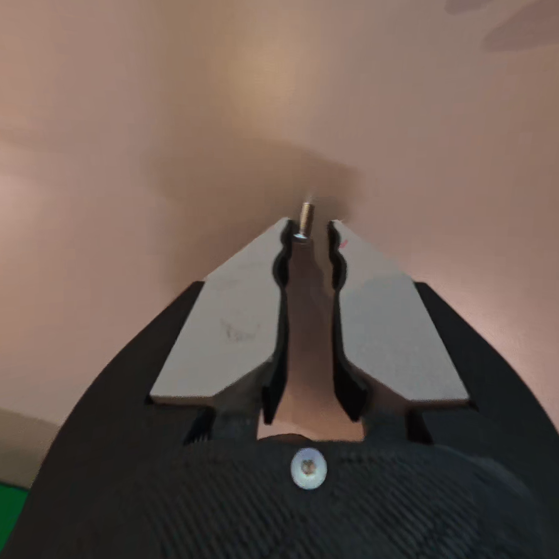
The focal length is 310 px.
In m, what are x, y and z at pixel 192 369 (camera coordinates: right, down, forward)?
(-0.019, 0.019, 0.074)

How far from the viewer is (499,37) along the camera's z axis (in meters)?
0.115

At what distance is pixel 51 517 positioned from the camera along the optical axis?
5.5 cm

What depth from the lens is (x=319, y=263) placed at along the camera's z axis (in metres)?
0.158

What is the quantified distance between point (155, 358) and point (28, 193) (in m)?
0.160

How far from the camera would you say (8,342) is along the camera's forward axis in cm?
20.6

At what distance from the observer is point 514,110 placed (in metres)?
0.122

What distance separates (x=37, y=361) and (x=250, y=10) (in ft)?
0.736

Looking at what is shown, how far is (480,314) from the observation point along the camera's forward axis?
0.486 ft

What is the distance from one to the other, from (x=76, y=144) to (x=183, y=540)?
0.183 metres

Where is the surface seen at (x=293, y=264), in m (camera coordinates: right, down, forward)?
(0.008, -0.008, 0.161)

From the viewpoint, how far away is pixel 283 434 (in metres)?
0.188

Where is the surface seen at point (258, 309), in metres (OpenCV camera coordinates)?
(-0.005, 0.008, 0.087)

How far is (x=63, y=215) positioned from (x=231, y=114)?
10.7cm

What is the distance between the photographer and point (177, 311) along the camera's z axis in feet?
0.291

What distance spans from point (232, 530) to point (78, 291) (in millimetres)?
178

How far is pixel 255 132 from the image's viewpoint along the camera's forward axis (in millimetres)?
147

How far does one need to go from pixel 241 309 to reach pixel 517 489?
6.7 centimetres
